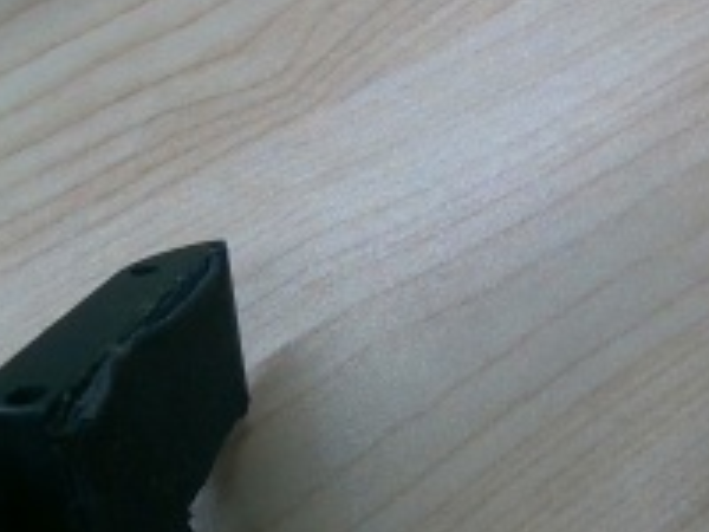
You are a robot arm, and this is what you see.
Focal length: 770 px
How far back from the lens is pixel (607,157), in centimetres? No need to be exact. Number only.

11

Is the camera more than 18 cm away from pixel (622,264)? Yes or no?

No.

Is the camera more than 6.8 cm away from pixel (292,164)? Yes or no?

Yes.

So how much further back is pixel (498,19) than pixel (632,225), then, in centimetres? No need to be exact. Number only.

2

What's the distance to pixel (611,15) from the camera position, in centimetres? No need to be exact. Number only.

13

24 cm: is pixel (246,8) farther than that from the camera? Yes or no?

No.

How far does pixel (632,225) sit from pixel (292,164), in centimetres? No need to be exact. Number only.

5

